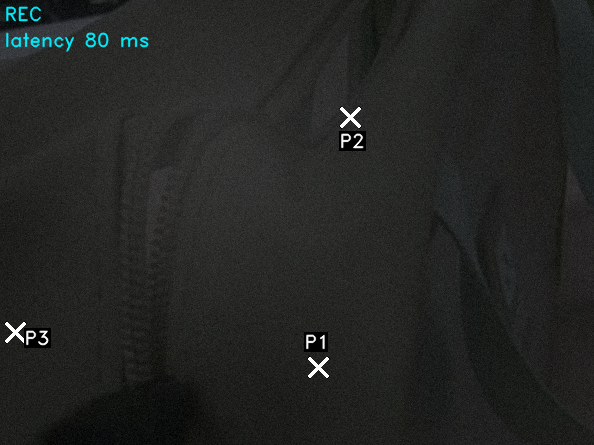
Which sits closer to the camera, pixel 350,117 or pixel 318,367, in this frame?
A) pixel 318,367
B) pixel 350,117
A) pixel 318,367

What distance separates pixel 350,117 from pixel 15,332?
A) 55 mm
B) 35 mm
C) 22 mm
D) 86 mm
A) 55 mm

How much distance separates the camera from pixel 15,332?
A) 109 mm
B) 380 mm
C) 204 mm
A) 109 mm

